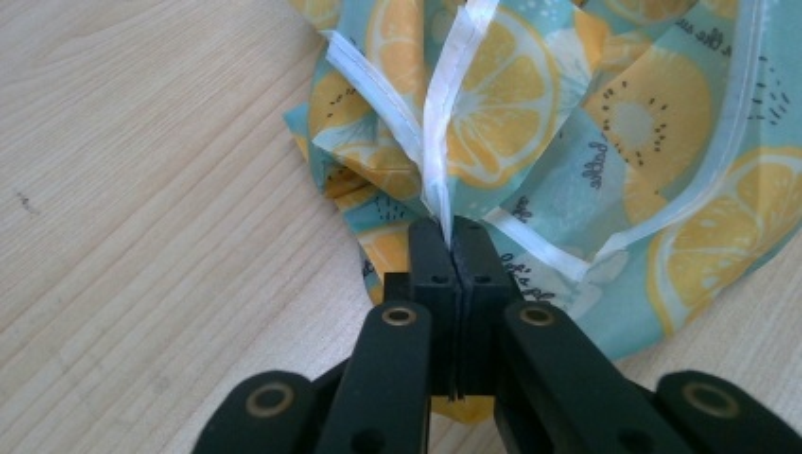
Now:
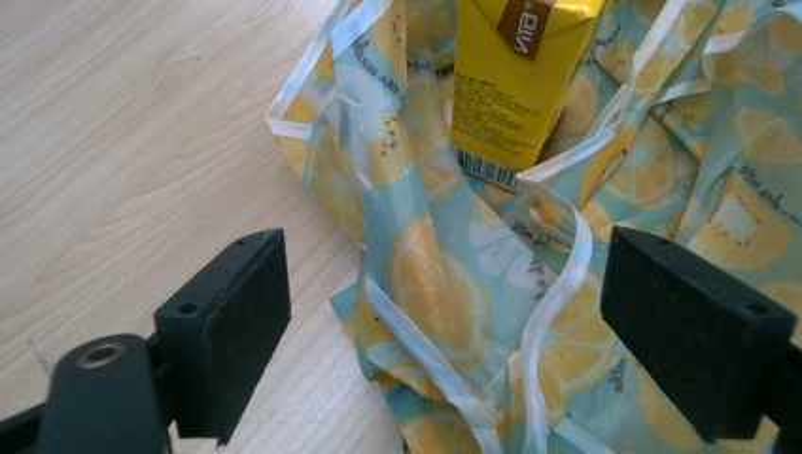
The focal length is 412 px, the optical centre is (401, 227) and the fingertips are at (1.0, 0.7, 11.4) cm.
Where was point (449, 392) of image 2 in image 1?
[411, 151]
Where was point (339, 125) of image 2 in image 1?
out of view
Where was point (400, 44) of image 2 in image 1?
out of view
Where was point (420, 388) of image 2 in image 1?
[371, 165]
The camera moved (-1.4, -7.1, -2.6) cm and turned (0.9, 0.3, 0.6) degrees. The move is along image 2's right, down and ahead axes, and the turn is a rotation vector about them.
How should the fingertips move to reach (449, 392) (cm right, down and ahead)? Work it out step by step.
Same point in image 1: (411, 151)
Lens distortion: small
Corrected for the turn = (411, 151) rotated by (-0.9, -0.3, -0.6) degrees = (408, 158)
Shift in y = 158 − 392 = -234 px
Pixels from centre = 158 − 227 = -69 px
Depth = (focal length × move down − pixels from centre × move ahead) / shift = (412 × (-7.1) − (-69) × (-2.6)) / (-234) = (-2925.2 − 179.4) / (-234) = -3104.6 / (-234) = 13.3 cm
Right of the camera = (x − centre x) × depth / focal length = (449 − 401) × 13.3 / 412 = 1.5 cm
Down from the camera = (y − centre y) × depth / focal length = (392 − 227) × 13.3 / 412 = 5.3 cm
Offset = (right, down, depth) − fingertips = (1.5, 5.3, 13.3) − (1.0, 0.7, 11.4) = (0.5, 4.6, 1.9) cm
Would closing now pinch that exact spot? no
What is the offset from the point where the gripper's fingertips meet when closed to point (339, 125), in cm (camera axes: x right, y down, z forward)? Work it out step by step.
Same point in image 1: out of view, so can't triangulate
Depth ≈ 14.5 cm
Right of the camera = (x − centre x) × depth / focal length = (339 − 401) × 14.5 / 412 = -2.2 cm
Down from the camera = (y − centre y) × depth / focal length = (125 − 227) × 14.5 / 412 = -3.6 cm
Offset = (right, down, depth) − fingertips = (-2.2, -3.6, 14.5) − (1.0, 0.7, 11.4) = (-3.2, -4.3, 3.1) cm
Would closing now pinch that exact spot? no
